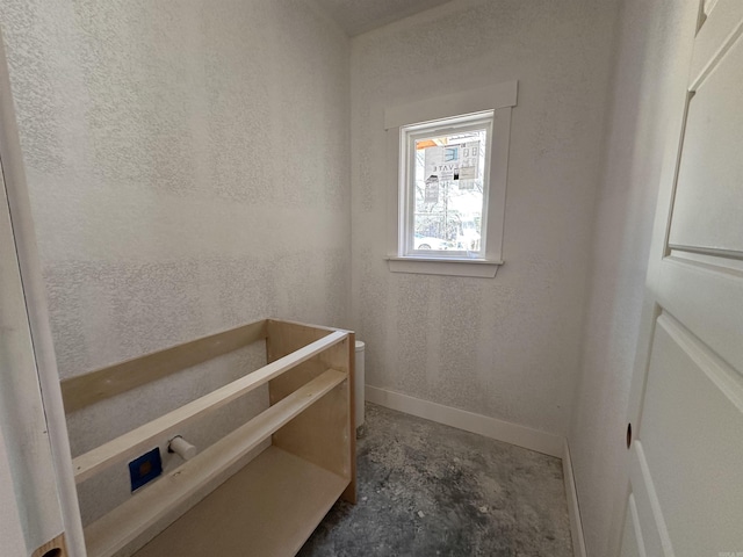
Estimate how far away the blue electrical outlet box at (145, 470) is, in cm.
109.3
